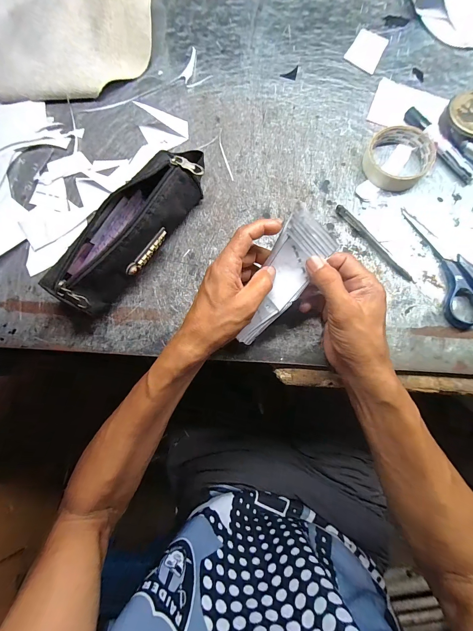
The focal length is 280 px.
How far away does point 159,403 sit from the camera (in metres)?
0.278

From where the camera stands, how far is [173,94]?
1.389ft

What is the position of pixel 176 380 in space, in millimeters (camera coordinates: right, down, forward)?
(-59, 64, 272)

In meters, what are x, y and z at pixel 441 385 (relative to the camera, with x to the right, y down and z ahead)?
(0.235, 0.080, 0.317)

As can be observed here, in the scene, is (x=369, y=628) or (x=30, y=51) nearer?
(x=369, y=628)

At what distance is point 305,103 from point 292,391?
18.88 inches

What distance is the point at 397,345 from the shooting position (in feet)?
1.068

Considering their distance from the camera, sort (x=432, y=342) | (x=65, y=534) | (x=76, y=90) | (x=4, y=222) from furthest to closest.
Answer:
(x=76, y=90) > (x=4, y=222) > (x=432, y=342) > (x=65, y=534)

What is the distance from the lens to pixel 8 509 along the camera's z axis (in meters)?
0.970

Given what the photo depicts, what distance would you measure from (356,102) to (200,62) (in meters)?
0.248

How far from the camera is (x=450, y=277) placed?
33.4cm

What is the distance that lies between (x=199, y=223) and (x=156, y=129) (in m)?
0.170

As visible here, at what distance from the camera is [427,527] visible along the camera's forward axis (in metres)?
0.262

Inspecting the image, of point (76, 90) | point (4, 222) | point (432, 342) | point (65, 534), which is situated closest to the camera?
point (65, 534)

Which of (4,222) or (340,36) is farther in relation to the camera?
(340,36)

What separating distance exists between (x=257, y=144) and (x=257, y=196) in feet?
0.274

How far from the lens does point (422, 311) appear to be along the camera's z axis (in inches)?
13.15

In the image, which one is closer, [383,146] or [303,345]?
[303,345]

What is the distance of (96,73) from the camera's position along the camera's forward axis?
0.423m

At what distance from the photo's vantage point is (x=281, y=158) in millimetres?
394

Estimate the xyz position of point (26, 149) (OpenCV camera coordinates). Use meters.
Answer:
(-0.307, -0.242, 0.403)

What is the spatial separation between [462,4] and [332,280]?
21.23 inches

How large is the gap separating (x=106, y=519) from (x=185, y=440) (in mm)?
239
